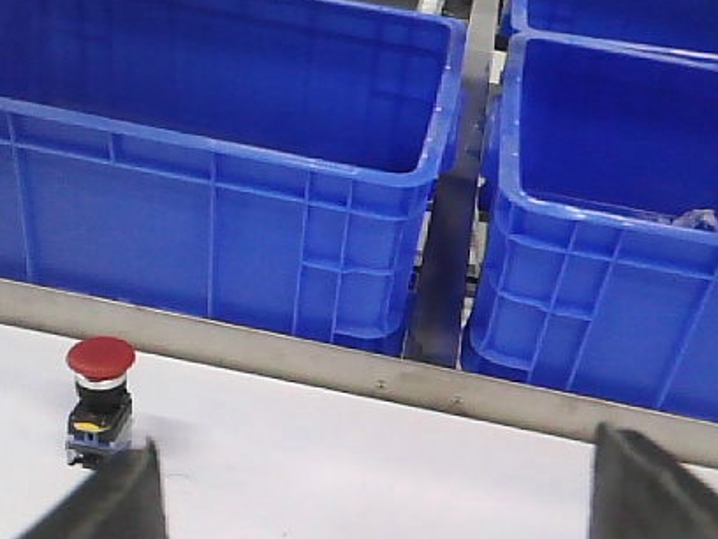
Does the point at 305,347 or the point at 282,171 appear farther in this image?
the point at 305,347

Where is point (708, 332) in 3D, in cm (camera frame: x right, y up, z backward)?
(22.9, -4.1, -57.1)

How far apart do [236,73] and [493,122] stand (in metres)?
0.300

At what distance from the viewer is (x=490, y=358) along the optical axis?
61.6 cm

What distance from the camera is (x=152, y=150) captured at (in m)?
0.567

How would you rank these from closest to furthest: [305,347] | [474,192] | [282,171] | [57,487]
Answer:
[57,487] → [282,171] → [305,347] → [474,192]

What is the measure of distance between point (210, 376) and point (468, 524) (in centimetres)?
21.5

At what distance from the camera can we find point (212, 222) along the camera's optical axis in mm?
589

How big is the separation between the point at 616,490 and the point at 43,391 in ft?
1.799

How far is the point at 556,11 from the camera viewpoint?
1.056 m

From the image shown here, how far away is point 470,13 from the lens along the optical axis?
1.262 metres

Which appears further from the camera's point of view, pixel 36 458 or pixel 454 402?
pixel 454 402

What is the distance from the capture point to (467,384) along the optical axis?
618 millimetres

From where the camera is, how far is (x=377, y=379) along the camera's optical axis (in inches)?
24.75

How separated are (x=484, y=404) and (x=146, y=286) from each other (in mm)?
261

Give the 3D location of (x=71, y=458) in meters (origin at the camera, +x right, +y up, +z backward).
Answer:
(-0.175, -0.115, -0.531)

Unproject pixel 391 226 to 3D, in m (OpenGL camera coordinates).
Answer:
(0.021, 0.028, -0.567)

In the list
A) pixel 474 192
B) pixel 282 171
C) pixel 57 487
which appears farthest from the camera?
pixel 474 192

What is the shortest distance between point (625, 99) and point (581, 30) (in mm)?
295

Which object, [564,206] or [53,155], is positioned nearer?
[564,206]

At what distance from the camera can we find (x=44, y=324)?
65.5 cm

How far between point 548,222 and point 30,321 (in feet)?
1.274

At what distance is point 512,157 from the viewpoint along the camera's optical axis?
58.3cm
